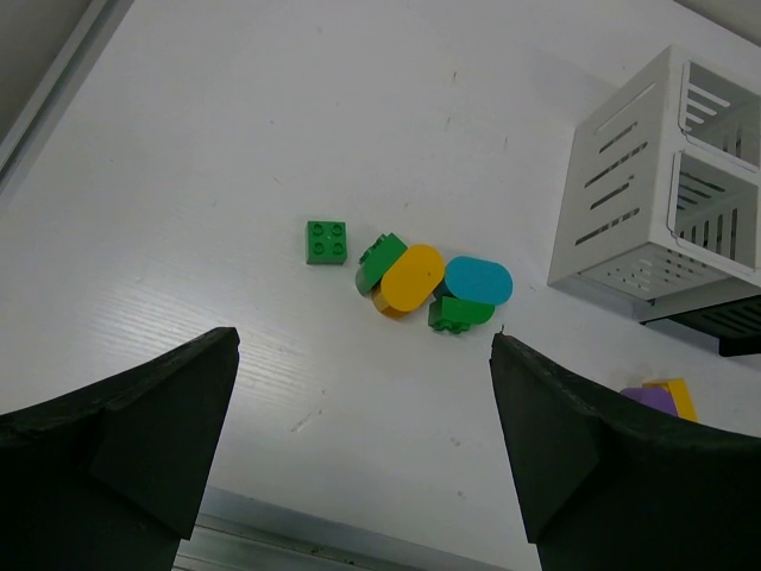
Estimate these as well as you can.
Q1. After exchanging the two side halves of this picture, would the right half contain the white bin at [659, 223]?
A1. no

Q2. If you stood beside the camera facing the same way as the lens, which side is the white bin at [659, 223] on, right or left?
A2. right

